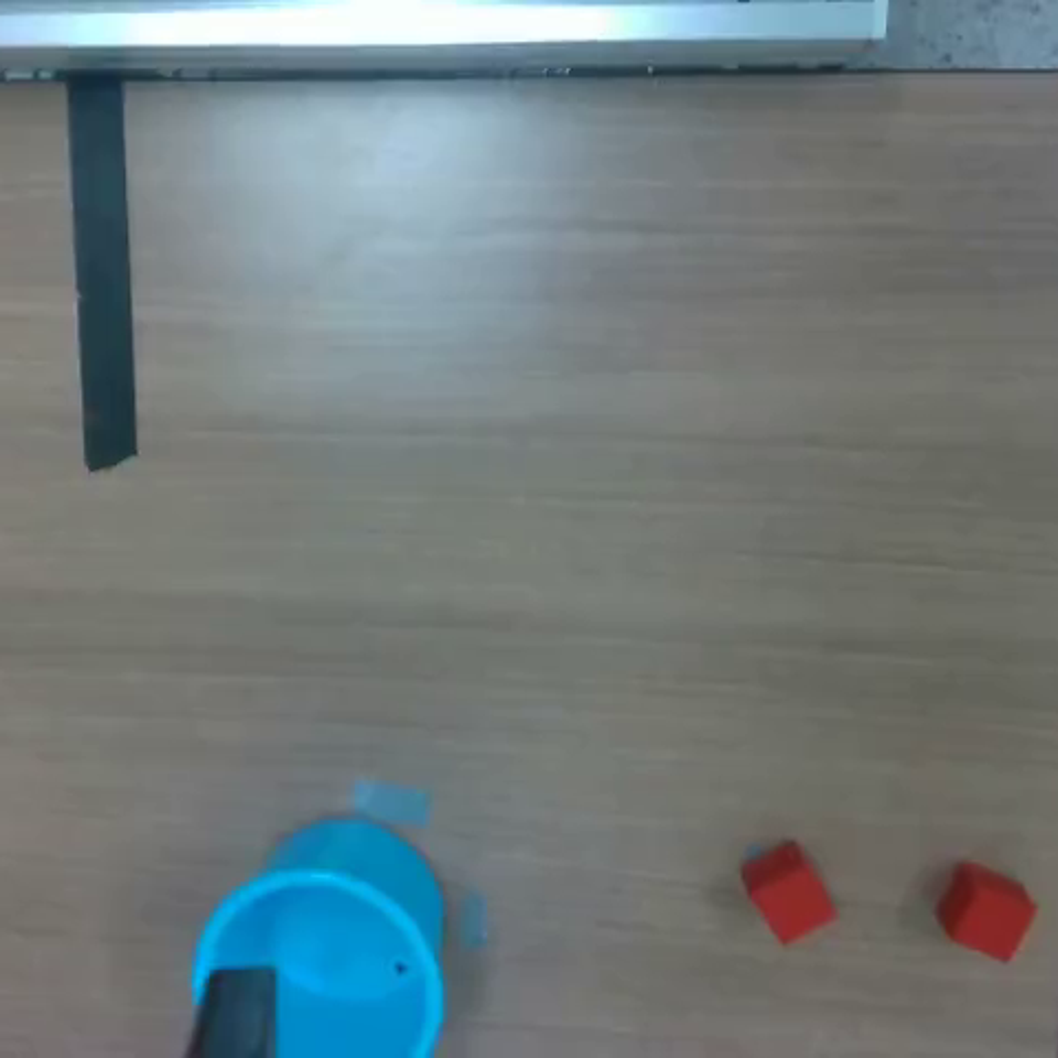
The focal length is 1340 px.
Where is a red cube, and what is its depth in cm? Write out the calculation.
Location: (785, 887)
Edges: (758, 908), (818, 875)
Apparent span = sqrt((818 - 758)^2 + (908 - 875)^2) = 68 px
Actual span: about 2.7 cm
Distance from the camera = focal length * actual span / apparent span = 1340 * 2.7 / 68 = 53.2 cm
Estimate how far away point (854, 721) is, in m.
0.546
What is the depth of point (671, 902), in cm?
57.3
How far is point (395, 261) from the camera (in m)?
0.538
